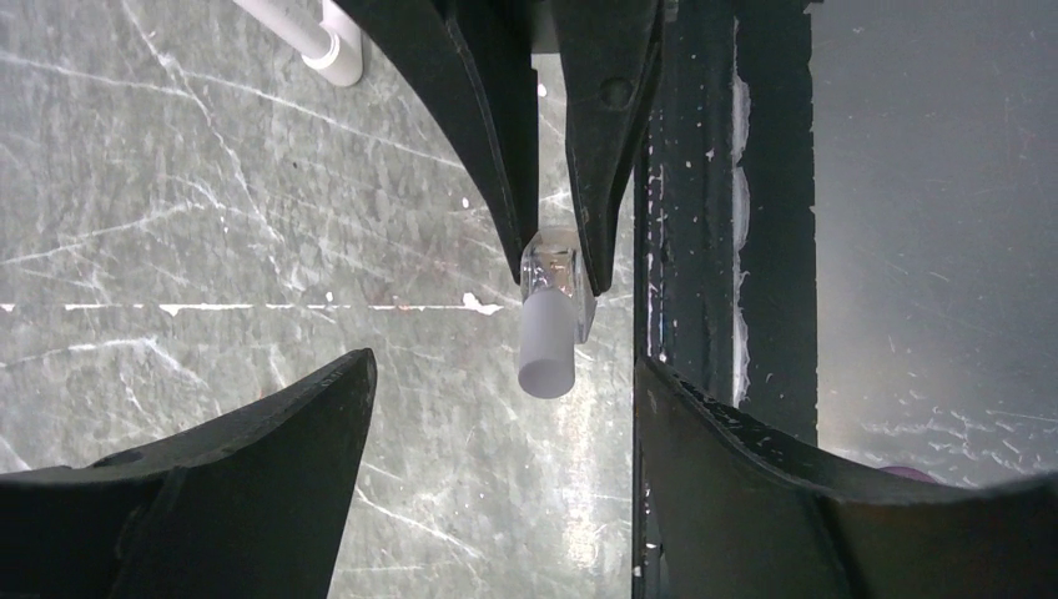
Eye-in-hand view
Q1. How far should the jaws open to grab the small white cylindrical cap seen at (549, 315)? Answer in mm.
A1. about 14 mm

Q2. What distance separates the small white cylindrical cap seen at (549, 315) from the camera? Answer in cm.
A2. about 15.3 cm

